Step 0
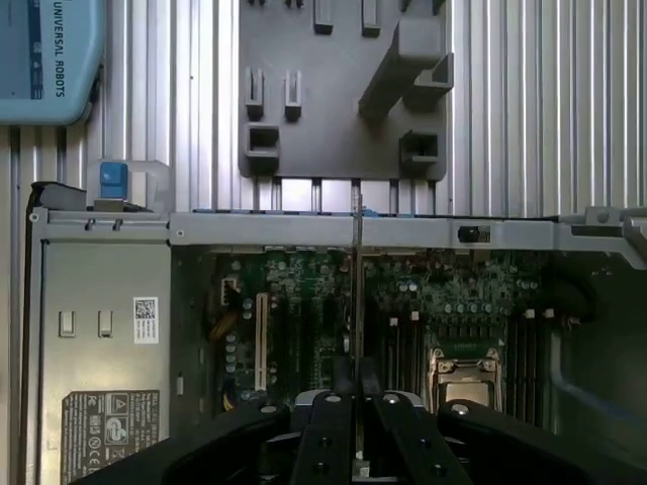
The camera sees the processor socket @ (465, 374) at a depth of 0.383 m.
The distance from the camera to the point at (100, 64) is 0.345 m.
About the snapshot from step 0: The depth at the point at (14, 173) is 0.363 m.
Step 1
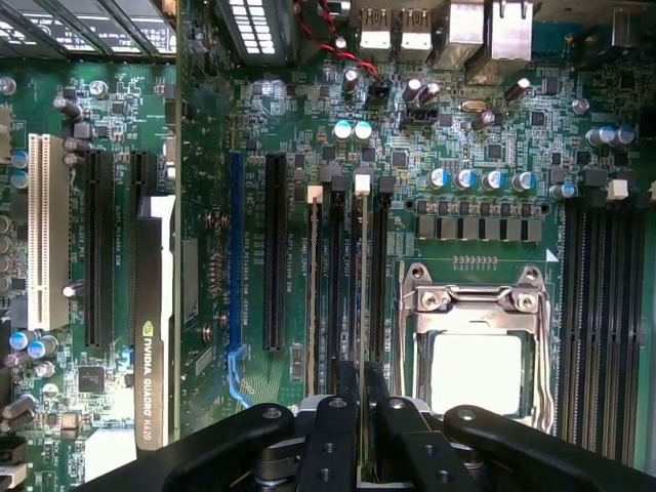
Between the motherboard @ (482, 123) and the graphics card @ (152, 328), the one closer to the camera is the graphics card.
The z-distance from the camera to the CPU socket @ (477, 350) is 0.188 m.
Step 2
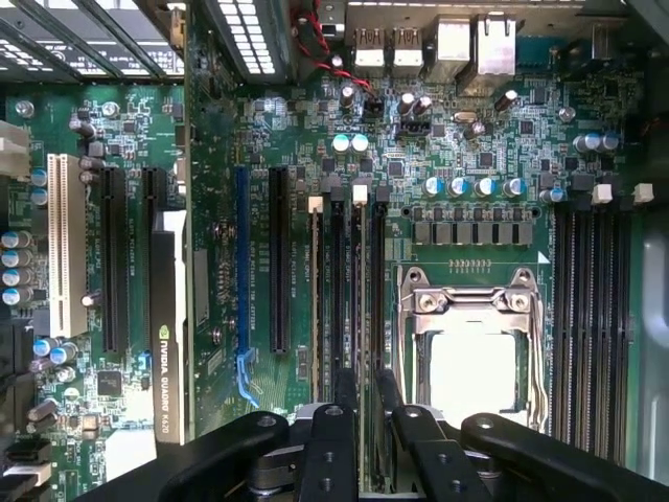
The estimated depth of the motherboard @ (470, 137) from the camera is 0.203 m.
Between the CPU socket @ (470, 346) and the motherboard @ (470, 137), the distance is 0.103 m.
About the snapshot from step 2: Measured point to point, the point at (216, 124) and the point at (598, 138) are 0.181 m apart.
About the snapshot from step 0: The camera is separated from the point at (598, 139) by 0.430 m.
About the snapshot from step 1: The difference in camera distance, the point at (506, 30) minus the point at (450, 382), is -0.026 m.
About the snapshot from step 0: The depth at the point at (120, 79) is 0.373 m.
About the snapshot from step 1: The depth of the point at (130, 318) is 0.187 m.
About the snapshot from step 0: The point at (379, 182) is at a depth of 0.402 m.
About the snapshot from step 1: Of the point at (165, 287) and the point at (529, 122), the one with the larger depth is the point at (529, 122).
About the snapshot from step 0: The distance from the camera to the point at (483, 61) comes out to 0.415 m.
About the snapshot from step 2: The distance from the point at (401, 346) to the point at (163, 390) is 0.114 m.
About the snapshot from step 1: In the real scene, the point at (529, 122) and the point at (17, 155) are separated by 0.239 m, point to point.
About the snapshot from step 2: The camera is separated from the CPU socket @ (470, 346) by 0.202 m.
